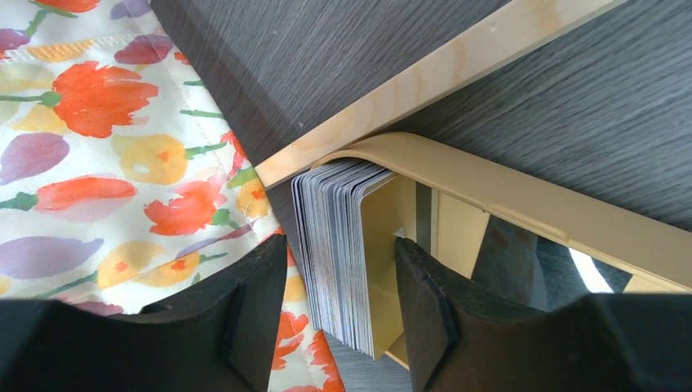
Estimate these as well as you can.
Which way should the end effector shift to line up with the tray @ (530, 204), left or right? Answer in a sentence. Relative to my fingers, the tray @ (530, 204) is on my right.
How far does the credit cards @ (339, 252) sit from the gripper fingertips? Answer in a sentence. From the end effector fingertips to the credit cards @ (339, 252) it is 0.6 centimeters.
